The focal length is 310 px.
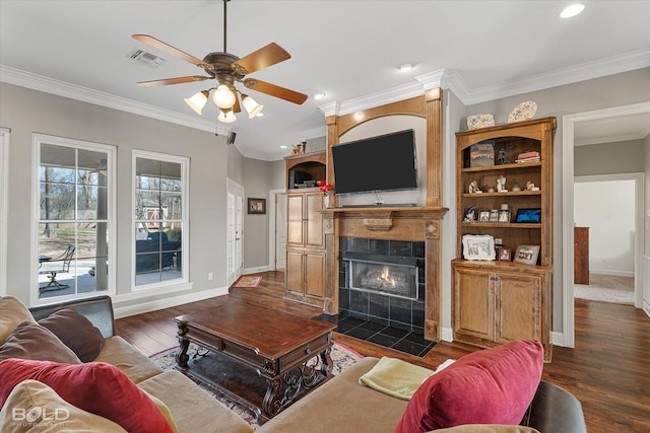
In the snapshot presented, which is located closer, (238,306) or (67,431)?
(67,431)

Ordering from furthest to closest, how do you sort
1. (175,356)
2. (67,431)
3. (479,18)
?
(175,356)
(479,18)
(67,431)

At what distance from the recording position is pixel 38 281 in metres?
3.57

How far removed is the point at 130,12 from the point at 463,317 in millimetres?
4136

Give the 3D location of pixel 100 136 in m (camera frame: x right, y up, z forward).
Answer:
(-2.89, 1.03, 4.00)

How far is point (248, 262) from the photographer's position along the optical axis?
7383 millimetres

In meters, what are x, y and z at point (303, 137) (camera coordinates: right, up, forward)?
(-0.42, 1.51, 5.91)

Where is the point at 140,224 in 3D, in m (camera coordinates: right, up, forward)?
(-2.64, -0.12, 4.45)

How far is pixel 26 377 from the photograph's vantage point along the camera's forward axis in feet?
3.16

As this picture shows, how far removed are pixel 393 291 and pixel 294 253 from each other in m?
1.91

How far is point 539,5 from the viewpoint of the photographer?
226 cm

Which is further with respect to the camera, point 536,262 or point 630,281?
point 630,281

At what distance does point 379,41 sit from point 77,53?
2854 mm

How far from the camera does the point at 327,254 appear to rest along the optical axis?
4.42 m

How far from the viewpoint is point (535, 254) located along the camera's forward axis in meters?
3.26

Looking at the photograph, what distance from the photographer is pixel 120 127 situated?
417cm

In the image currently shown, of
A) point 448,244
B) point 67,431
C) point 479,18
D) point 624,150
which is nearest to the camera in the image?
point 67,431

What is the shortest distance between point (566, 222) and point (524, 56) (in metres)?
1.72

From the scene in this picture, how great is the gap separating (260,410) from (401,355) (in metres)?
1.52

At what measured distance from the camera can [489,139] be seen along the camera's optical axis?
11.8 feet

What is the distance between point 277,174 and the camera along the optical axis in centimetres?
768

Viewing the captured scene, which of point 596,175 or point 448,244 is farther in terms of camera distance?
point 596,175

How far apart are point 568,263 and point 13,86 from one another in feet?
20.4
